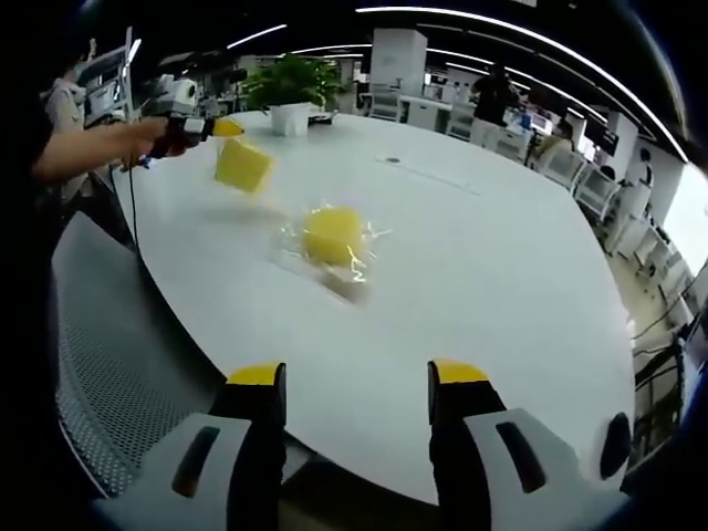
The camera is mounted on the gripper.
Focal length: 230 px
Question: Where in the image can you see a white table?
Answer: (x=487, y=254)

